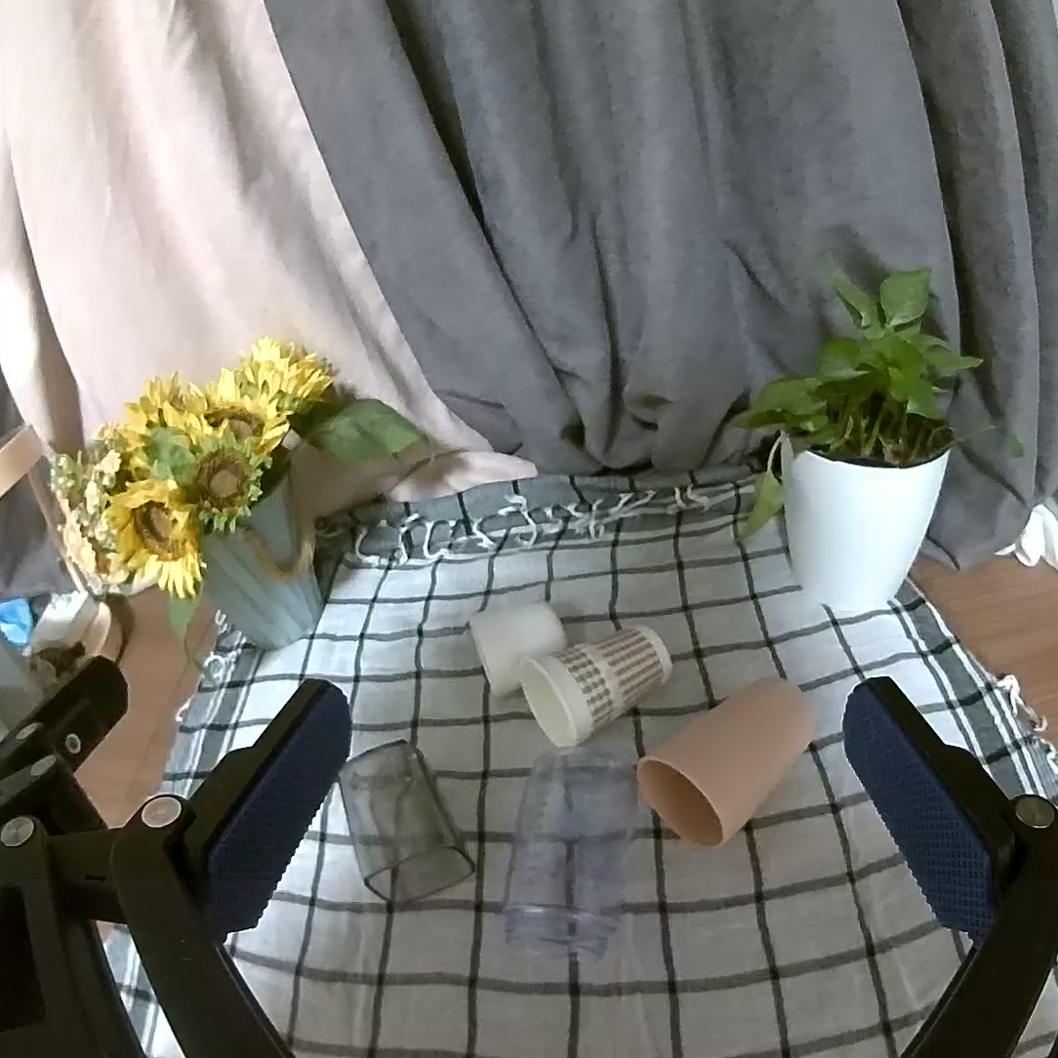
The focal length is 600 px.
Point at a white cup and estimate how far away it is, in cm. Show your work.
Position in the image: (516, 637)
Edge pixels: (477, 659), (563, 626)
Size in pixels = sqrt((563 - 477)^2 + (659 - 626)^2) = 92 px
Actual size ≈ 6.8 cm
Depth = focal length * actual size / size in pixels = 600 * 6.8 / 92 = 44.3 cm
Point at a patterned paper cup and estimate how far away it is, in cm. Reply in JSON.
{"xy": [597, 683], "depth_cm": 36.2}
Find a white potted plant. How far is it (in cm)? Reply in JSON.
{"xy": [866, 486], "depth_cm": 35.5}
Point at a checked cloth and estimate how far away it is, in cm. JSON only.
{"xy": [685, 994], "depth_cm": 23.4}
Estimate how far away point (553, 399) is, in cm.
54.6
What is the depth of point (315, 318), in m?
0.50
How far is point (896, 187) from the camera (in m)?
0.34
